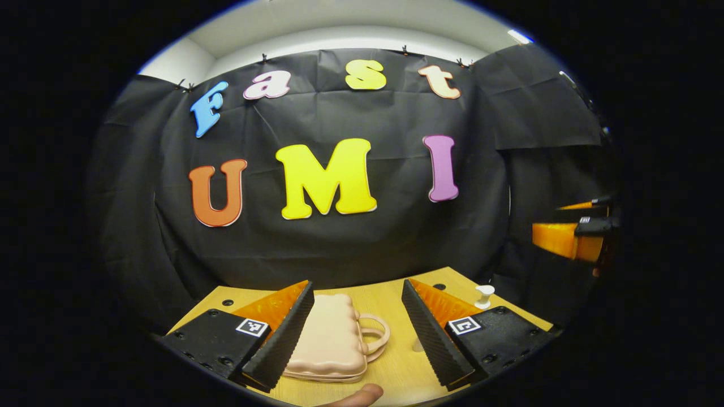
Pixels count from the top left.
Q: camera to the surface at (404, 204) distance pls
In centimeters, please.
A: 67.0 centimeters
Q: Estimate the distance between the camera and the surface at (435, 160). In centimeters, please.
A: 66.1 centimeters
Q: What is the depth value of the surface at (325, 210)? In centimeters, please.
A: 63.0 centimeters
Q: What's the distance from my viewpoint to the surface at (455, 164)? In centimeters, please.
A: 67.0 centimeters
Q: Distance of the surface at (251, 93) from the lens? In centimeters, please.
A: 52.2 centimeters
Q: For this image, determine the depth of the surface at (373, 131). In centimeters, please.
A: 63.4 centimeters
